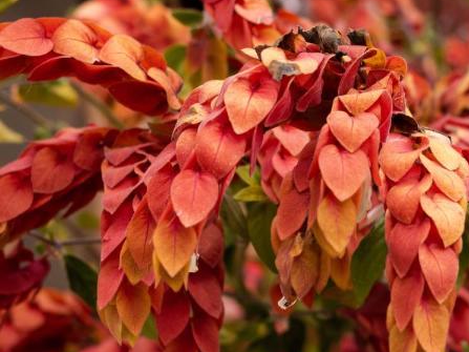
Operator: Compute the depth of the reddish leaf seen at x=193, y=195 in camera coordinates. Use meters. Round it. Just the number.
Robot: 0.59
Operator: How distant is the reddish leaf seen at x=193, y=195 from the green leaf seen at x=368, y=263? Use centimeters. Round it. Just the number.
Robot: 8
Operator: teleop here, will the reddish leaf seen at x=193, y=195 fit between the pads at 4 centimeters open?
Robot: yes
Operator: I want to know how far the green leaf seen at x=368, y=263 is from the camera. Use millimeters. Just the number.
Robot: 645
